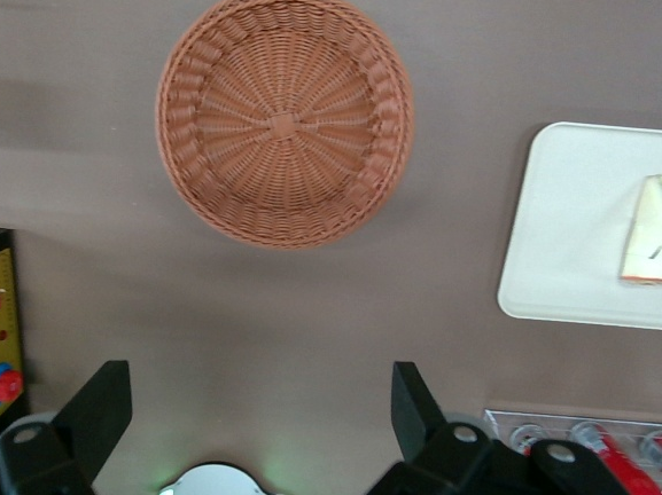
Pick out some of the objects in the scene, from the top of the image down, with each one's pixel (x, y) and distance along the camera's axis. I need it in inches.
- white tray: [582, 183]; 22.4 in
- red can: [592, 435]; 25.2 in

